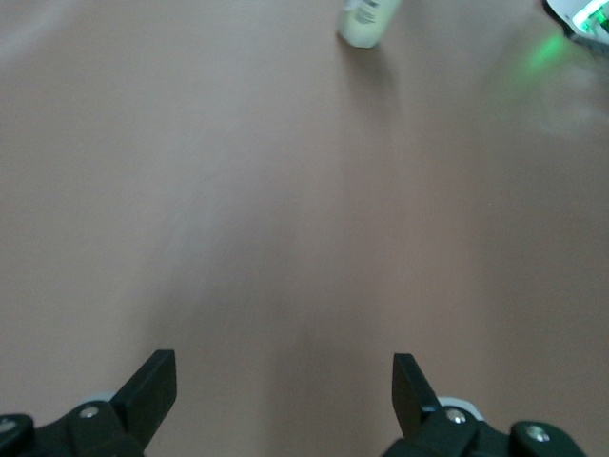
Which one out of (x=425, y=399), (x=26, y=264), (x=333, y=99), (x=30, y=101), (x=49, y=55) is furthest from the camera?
(x=333, y=99)

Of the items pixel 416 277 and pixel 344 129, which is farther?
pixel 344 129

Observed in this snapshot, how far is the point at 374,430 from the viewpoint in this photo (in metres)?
0.330

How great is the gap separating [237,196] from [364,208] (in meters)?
0.148

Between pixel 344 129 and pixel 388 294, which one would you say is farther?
pixel 344 129

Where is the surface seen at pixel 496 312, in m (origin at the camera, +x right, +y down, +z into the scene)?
(0.220, 0.093, 0.426)

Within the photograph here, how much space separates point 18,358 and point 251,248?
203 mm

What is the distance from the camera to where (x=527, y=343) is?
1.381 feet

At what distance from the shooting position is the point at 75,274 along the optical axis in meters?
0.310

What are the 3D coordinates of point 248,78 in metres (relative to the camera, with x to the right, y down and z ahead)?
(-0.074, -0.195, 0.465)

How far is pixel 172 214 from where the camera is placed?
14.13 inches

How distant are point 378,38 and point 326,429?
1.742 ft

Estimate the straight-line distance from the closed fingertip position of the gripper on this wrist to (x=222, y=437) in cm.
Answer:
17.4

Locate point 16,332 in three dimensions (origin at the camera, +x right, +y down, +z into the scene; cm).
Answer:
(-22.3, 7.7, 28.1)

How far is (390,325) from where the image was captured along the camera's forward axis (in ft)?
1.245

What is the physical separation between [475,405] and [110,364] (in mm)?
342

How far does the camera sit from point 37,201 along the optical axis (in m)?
0.326

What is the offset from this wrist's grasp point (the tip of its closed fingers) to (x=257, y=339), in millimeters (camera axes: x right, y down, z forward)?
(-35, 34, 169)

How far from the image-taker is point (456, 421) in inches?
4.01

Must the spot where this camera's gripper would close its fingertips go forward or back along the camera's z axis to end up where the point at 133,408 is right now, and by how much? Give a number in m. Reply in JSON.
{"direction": "back", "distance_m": 0.049}

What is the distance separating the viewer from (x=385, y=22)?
52.7 centimetres

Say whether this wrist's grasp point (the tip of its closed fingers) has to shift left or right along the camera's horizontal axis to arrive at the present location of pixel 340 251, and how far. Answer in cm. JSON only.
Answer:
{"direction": "right", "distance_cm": 4.6}

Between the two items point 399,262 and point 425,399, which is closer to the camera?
point 425,399

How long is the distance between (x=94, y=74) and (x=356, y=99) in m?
0.320

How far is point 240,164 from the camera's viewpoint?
0.407 metres

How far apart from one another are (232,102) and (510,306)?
41.2cm

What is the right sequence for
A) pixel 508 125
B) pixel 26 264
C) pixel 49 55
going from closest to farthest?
pixel 26 264
pixel 49 55
pixel 508 125
